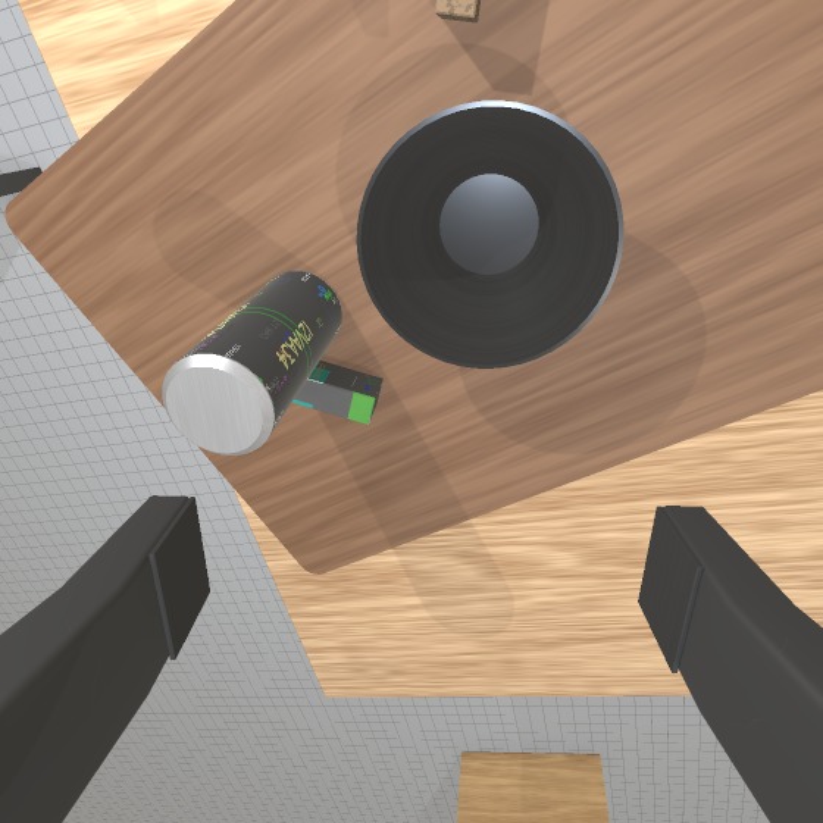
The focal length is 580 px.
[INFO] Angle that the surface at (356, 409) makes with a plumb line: 90 deg
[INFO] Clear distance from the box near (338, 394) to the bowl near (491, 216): 6.4 cm
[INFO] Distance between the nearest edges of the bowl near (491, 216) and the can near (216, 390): 3.8 cm
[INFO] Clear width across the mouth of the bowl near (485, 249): 12.4 cm
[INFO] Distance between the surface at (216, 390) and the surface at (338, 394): 12.2 cm
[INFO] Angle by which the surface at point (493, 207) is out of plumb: 90 deg
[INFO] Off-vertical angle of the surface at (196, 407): 90 deg
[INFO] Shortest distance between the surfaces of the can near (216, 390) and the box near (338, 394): 0.6 cm
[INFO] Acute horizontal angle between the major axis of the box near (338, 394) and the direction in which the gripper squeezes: 14 deg
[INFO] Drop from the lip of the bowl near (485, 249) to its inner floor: 5.1 cm
